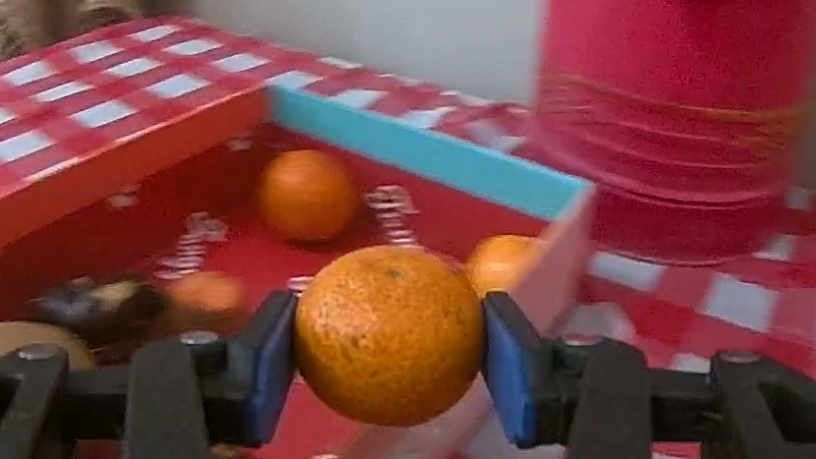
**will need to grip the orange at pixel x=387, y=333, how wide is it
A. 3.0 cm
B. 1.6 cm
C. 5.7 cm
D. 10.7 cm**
A.

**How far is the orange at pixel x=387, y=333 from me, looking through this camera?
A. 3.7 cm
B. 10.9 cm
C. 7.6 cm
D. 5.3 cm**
B.

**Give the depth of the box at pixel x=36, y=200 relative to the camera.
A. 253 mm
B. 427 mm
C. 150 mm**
A.

